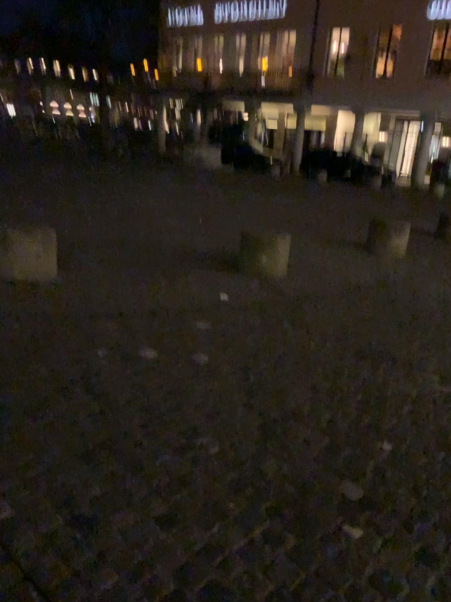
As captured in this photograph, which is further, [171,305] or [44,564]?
[171,305]

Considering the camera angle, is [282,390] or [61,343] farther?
[61,343]

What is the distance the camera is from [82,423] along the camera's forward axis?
2113mm

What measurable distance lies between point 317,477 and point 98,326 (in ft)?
5.70

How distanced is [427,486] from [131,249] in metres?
3.60

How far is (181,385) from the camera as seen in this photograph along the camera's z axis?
2.48 m

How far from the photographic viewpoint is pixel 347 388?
2.57 m

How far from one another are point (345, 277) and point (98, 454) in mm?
3231

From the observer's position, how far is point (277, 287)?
4164 mm

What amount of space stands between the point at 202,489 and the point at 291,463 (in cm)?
39

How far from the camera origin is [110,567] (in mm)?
1441

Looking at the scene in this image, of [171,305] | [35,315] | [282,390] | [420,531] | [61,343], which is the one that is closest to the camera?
[420,531]

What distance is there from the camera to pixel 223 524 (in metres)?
1.63

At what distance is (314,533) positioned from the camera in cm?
162

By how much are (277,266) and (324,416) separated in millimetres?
2457

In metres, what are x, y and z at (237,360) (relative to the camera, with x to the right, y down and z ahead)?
(0.07, 0.37, 2.81)

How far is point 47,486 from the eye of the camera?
5.68 feet

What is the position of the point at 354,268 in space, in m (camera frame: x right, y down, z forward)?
(1.29, -0.26, 4.96)

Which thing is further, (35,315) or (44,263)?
(44,263)

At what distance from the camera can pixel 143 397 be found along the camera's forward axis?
2.35 meters

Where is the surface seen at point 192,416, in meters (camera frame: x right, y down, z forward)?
(-0.14, 0.54, 2.22)

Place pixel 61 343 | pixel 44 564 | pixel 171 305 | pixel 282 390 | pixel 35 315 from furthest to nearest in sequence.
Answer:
pixel 171 305 → pixel 35 315 → pixel 61 343 → pixel 282 390 → pixel 44 564

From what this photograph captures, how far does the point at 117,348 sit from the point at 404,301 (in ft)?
8.01
